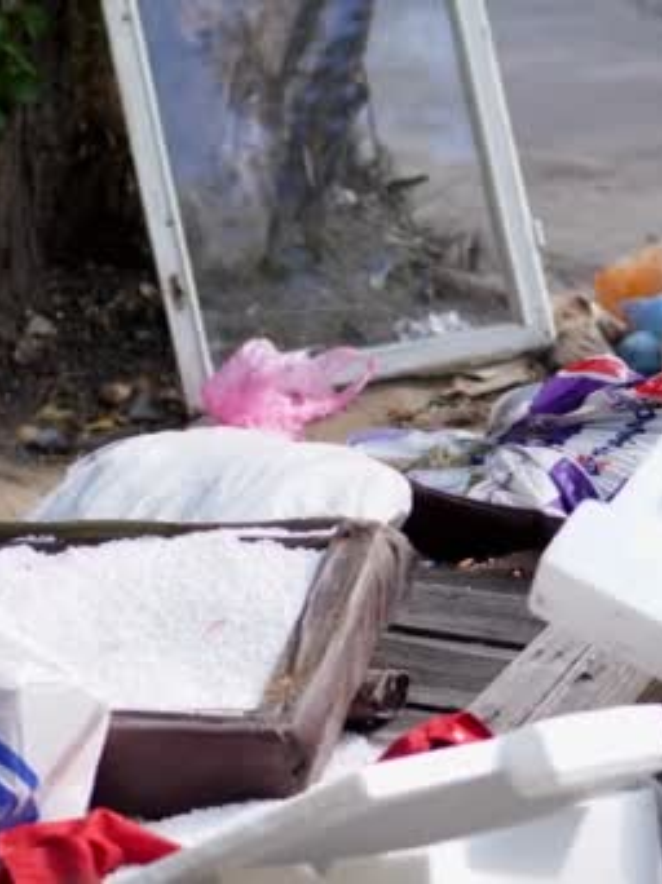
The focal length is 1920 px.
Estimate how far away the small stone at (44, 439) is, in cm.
482.8
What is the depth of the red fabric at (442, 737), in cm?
227.9
